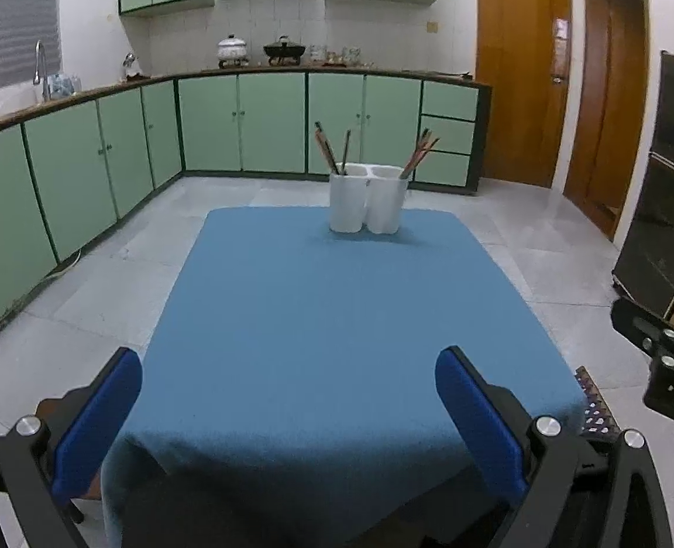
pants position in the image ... not in this picture
depth to pixel (370, 9) ... 218 centimeters
the blue-clothed table at pixel (345, 337) depth estimate ... 48 centimeters
the white twin-cup ceramic holder camera depth ... 70 centimeters
